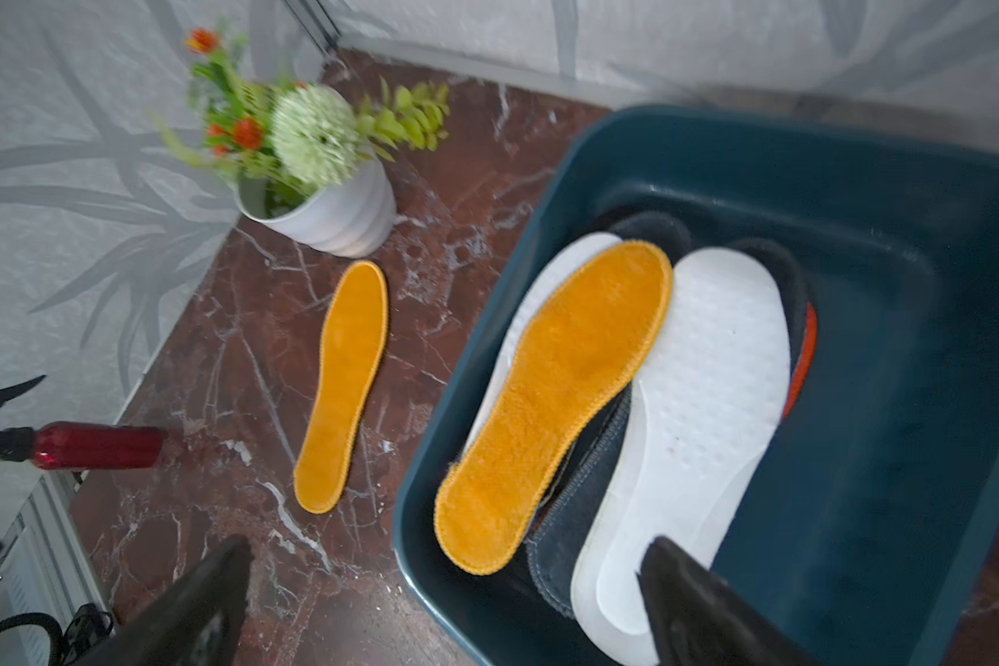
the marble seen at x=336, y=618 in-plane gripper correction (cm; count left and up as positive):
9.4, -27.9
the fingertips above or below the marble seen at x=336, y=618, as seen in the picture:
above
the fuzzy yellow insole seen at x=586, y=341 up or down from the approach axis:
down
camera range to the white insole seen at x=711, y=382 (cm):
23.4
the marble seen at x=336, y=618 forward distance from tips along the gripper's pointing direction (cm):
14.0
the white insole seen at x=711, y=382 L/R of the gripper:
right
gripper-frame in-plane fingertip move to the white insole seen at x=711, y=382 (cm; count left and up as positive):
-15.8, -4.4
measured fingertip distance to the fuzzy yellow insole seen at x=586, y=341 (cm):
19.9
